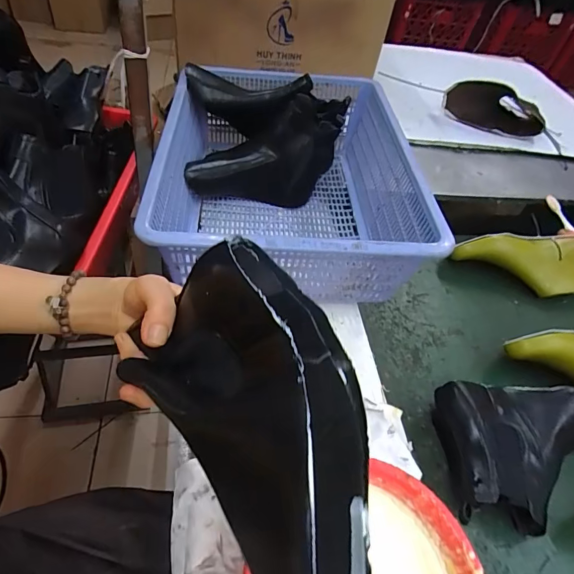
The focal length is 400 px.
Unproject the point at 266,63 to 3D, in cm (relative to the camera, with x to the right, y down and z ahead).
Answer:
(-4.7, -50.7, 87.7)

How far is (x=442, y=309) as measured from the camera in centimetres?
68.5

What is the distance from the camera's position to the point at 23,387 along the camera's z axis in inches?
44.28

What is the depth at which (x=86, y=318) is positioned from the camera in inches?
14.18

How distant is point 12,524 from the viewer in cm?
40.8

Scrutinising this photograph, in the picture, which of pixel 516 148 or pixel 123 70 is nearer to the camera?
pixel 123 70

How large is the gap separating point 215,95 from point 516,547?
765mm

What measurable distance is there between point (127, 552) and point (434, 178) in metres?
0.850

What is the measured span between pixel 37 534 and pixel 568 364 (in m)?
0.685

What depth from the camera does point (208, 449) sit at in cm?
23.8

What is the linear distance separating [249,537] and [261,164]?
1.857 feet

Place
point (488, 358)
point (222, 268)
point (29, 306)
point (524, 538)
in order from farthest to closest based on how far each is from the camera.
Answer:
point (488, 358)
point (524, 538)
point (29, 306)
point (222, 268)

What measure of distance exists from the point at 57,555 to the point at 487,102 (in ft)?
3.933

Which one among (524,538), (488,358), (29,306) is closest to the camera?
(29,306)

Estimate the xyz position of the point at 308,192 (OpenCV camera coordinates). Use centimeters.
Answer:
(3.9, -17.2, 72.3)

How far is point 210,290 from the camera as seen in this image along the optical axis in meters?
0.285

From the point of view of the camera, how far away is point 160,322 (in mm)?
291

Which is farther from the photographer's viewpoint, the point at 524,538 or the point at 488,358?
the point at 488,358

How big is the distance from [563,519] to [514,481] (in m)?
0.100

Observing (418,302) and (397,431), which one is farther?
(418,302)

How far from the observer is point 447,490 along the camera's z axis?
0.494 metres

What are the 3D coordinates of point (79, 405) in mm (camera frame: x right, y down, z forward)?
(-614, 348, 1165)

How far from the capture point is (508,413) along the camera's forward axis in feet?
1.723
